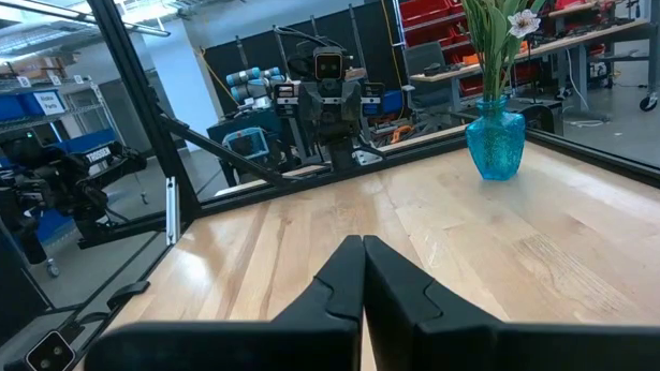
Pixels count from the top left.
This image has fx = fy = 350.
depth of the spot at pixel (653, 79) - 306cm.
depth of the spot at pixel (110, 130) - 432cm.
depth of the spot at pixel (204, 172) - 434cm.
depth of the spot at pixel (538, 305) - 30cm.
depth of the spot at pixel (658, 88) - 312cm.
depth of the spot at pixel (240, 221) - 70cm.
